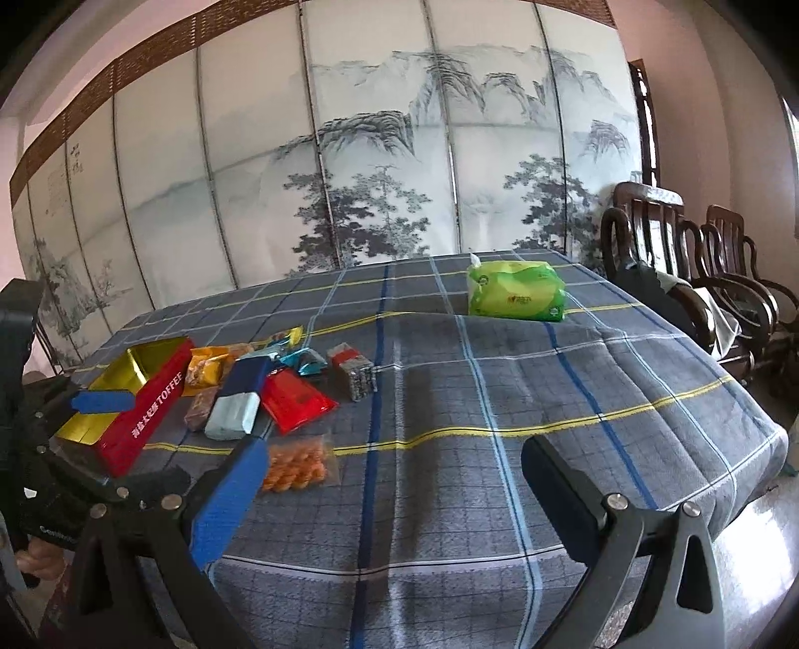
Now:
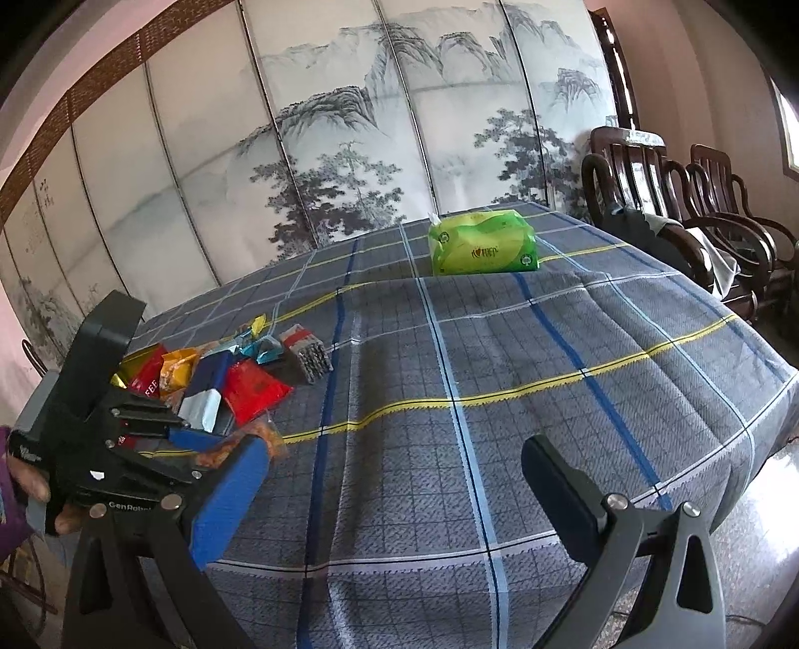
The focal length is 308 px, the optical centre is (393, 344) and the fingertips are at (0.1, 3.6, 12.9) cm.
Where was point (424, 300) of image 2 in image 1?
[462, 337]
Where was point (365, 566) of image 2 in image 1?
[425, 567]
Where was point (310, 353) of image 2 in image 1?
[361, 373]
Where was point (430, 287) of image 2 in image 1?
[469, 326]
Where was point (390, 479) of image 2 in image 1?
[445, 493]
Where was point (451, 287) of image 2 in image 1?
[488, 328]
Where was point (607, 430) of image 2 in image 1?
[618, 465]
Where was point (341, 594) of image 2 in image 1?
[400, 593]
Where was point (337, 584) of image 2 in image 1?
[398, 584]
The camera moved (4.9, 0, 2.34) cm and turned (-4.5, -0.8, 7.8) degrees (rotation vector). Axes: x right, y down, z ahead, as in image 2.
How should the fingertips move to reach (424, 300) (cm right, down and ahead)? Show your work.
In image 1: (462, 337)
Lens distortion: small
With the camera's turn undone = (462, 337) rotated by (4.5, 0.8, -7.8) degrees = (464, 303)
Disparity in x = 464 - 424 = 40 px
Pixels from centre = 464 - 393 = 71 px
Depth = (focal length · move right - pixels from centre · move ahead) / disparity = (308 · 4.9 - 71 · 2.34) / 40 = (1509.2 - 166.14) / 40 = 1343.06 / 40 = 33.6 cm
Right of the camera = (x - centre x) · depth / focal length = (424 - 393) · 33.6 / 308 = 3.4 cm
Down from the camera = (y - centre y) · depth / focal length = (300 - 344) · 33.6 / 308 = -4.8 cm
From the fingertips = (right, down, depth) - fingertips = (3.4, -4.8, 33.6) - (0.1, 3.6, 12.9) = (3.3, -8.4, 20.7) cm
Between the fingers? no
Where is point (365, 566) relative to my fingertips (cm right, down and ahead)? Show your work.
In image 1: (425, 567)
Lens distortion: too large to triangulate
Estimated depth ≈ 12.3 cm
Right of the camera ≈ -1.4 cm
Down from the camera ≈ 11.0 cm
From the fingertips = (right, down, depth) - fingertips = (-1.4, 11.0, 12.3) - (0.1, 3.6, 12.9) = (-1.5, 7.4, -0.6) cm
Between the fingers? no
